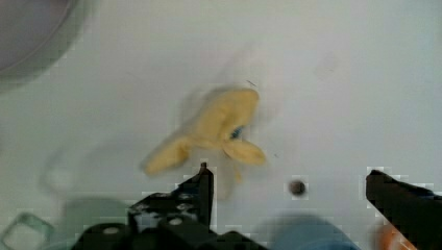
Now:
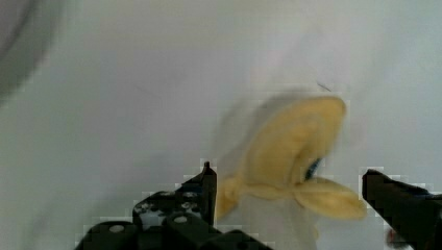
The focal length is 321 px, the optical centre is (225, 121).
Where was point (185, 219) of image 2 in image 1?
on the gripper
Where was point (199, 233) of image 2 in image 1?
on the gripper
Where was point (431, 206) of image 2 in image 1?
on the gripper
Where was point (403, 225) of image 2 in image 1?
on the gripper
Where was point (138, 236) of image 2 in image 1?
on the gripper
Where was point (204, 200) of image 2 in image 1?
on the gripper
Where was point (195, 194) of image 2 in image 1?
on the gripper
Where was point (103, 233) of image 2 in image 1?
on the gripper
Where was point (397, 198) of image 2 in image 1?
on the gripper
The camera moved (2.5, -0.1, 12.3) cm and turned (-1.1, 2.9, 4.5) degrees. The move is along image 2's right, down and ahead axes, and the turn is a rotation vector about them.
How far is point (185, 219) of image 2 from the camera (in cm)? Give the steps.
In image 1: it moves with the camera, so can't triangulate
Estimated depth: about 10.2 cm
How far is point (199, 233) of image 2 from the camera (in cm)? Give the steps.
In image 1: it moves with the camera, so can't triangulate
Estimated depth: about 9.5 cm
